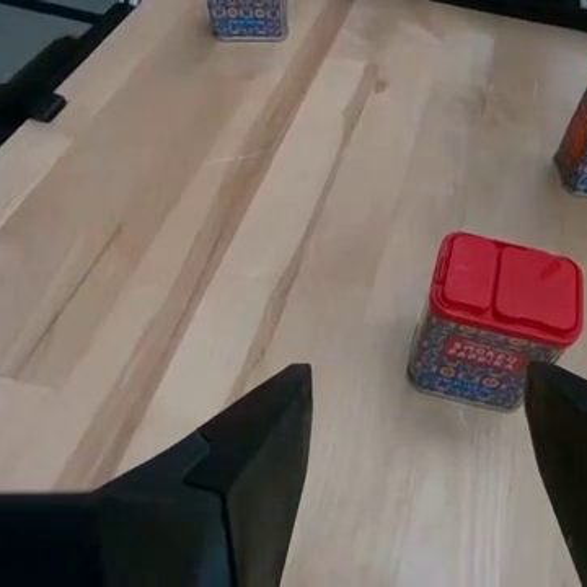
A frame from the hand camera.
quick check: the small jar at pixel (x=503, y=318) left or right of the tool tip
right

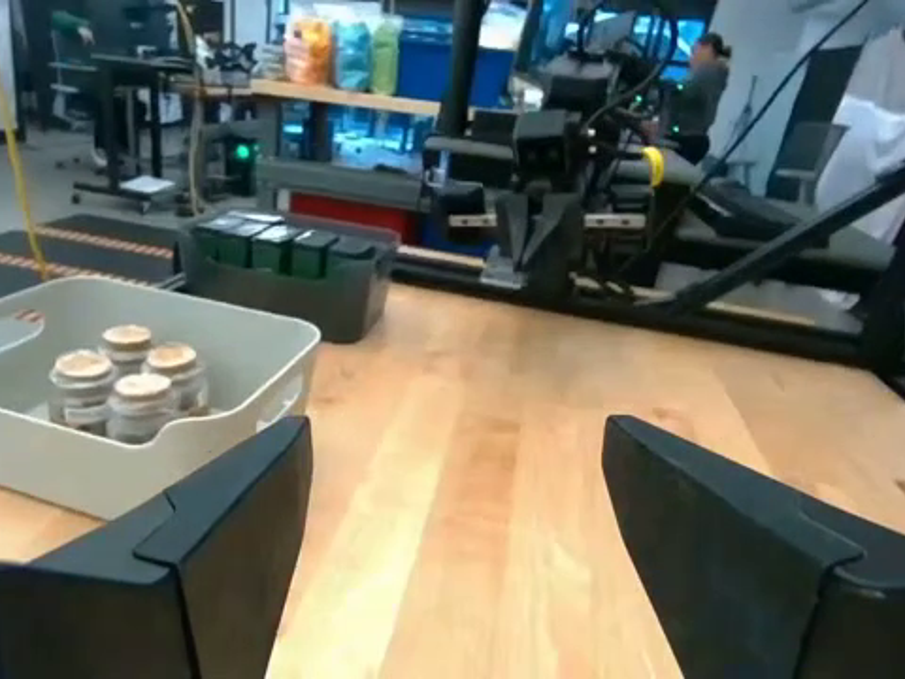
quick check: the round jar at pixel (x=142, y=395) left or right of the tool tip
left

